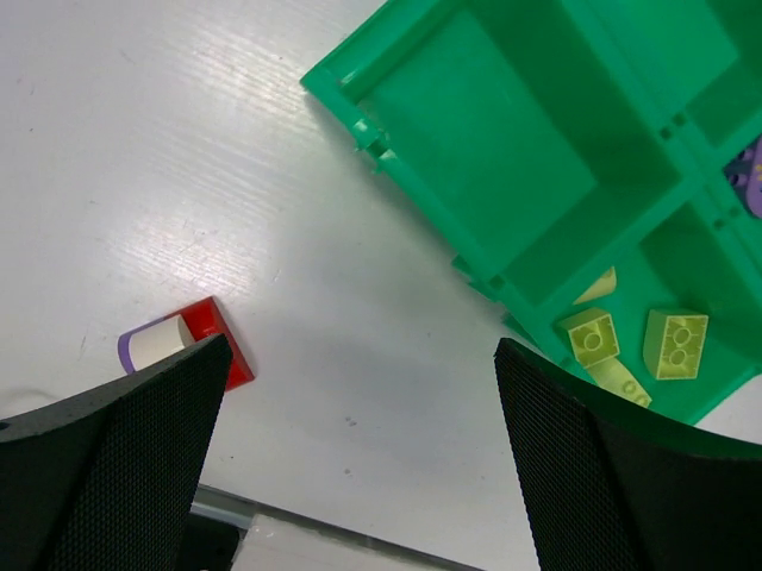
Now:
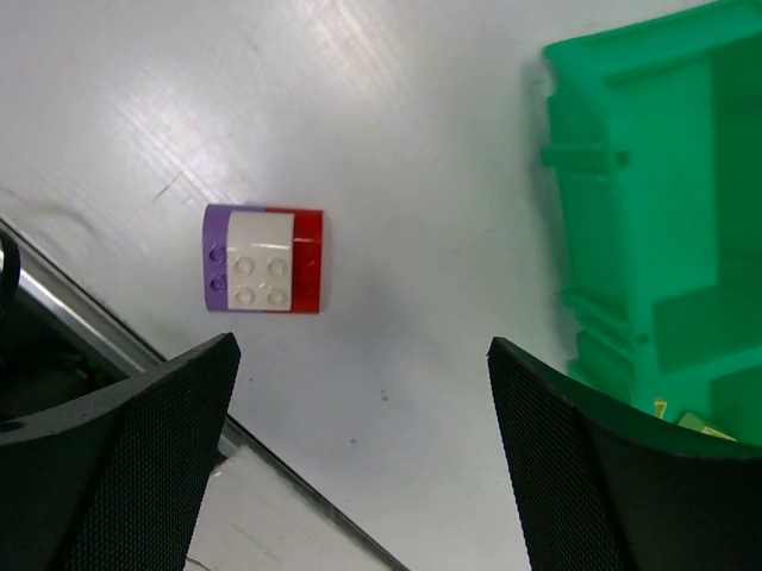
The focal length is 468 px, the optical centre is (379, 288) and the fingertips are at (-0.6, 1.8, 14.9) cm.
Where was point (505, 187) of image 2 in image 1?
[352, 200]
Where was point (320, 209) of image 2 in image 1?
[210, 296]
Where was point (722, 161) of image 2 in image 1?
[529, 80]
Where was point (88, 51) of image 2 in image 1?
out of view
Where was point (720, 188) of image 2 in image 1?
[544, 103]
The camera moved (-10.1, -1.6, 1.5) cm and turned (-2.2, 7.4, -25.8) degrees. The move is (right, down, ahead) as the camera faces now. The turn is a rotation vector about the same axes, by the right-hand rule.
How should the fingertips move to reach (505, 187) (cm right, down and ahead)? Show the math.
Match in image 1: (352, 200)
Lens distortion: small
Corrected for the turn = (352, 200) rotated by (2.2, -7.4, 25.8) degrees = (338, 164)
Shift in x = 338 - 505 = -167 px
Pixels from centre = 338 - 379 = -41 px
Depth = (focal length * move right - pixels from centre * move ahead) / shift = (468 * (-10.1) - (-41) * 1.5) / (-167) = (-4726.8 - (-61.5)) / (-167) = -4665.3 / (-167) = 27.9 cm
Right of the camera = (x - centre x) * depth / focal length = (505 - 379) * 27.9 / 468 = 7.5 cm
Down from the camera = (y - centre y) * depth / focal length = (187 - 288) * 27.9 / 468 = -6.0 cm
Offset = (right, down, depth) - fingertips = (7.5, -6.0, 27.9) - (-0.6, 1.8, 14.9) = (8.1, -7.8, 13.0) cm
Would closing now pinch that exact spot? no
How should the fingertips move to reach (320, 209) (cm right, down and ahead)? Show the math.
Match in image 1: (210, 296)
Lens distortion: small
Corrected for the turn = (210, 296) rotated by (2.2, -7.4, 25.8) degrees = (158, 186)
Shift in x = 158 - 320 = -162 px
Pixels from centre = 158 - 379 = -221 px
Depth = (focal length * move right - pixels from centre * move ahead) / shift = (468 * (-10.1) - (-221) * 1.5) / (-162) = (-4726.8 - (-331.5)) / (-162) = -4395.3 / (-162) = 27.1 cm
Right of the camera = (x - centre x) * depth / focal length = (320 - 379) * 27.1 / 468 = -3.4 cm
Down from the camera = (y - centre y) * depth / focal length = (209 - 288) * 27.1 / 468 = -4.6 cm
Offset = (right, down, depth) - fingertips = (-3.4, -4.6, 27.1) - (-0.6, 1.8, 14.9) = (-2.8, -6.4, 12.2) cm
Would closing now pinch that exact spot? no
